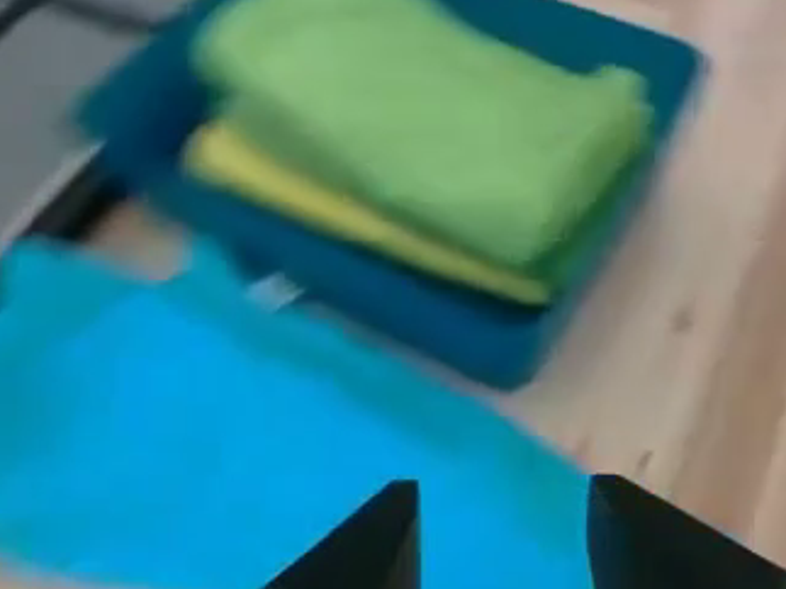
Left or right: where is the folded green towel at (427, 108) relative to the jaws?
From what I can see, left.

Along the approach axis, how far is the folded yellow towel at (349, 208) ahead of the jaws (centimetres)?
Around 29.8 cm forward.

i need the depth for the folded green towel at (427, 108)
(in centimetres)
Looks like 36.1 cm.

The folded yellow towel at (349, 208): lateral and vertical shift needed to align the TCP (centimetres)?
Shift 5.0 cm to the left and 0.0 cm up.

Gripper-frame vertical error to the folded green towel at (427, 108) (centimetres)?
Just 4.7 cm up.

